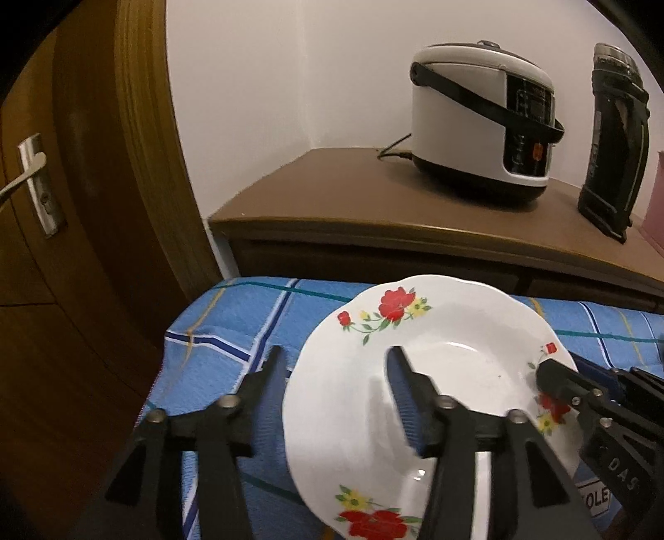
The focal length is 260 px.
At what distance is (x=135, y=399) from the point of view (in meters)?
0.34

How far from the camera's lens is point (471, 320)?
0.16 metres

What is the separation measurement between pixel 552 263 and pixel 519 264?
42mm

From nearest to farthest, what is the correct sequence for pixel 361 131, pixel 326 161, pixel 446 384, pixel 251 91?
pixel 446 384 < pixel 251 91 < pixel 326 161 < pixel 361 131

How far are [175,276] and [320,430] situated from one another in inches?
8.60

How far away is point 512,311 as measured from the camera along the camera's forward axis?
146mm

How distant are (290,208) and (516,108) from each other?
28.0 centimetres

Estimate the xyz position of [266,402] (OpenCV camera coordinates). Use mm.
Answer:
(-24, 41, 82)

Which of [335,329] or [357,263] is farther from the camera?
[357,263]

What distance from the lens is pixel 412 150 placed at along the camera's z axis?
30.5 cm

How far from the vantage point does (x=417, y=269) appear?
251 millimetres

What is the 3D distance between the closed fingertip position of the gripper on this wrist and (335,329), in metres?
0.02

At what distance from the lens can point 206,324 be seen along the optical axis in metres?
0.20

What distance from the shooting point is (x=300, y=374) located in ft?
0.41

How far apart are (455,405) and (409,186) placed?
0.29m

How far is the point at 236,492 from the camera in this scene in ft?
0.14

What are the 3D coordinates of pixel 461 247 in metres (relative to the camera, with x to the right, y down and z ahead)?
(0.122, -0.037, 0.221)

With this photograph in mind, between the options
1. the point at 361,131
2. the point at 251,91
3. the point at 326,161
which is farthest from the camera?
the point at 361,131

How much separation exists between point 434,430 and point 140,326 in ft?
1.63

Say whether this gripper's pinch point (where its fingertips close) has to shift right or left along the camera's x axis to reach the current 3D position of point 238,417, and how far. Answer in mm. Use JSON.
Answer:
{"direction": "left", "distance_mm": 30}

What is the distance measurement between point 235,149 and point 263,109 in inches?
4.29

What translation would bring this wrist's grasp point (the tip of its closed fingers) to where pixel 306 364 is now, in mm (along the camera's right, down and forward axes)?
(-14, 6, 0)

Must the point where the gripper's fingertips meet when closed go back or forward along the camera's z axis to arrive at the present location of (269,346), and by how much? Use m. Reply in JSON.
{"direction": "forward", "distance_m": 0.050}

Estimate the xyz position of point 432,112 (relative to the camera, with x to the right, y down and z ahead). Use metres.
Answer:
(0.115, -0.203, 0.232)

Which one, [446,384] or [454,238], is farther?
[454,238]

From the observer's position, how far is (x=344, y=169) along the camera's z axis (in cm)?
38.4
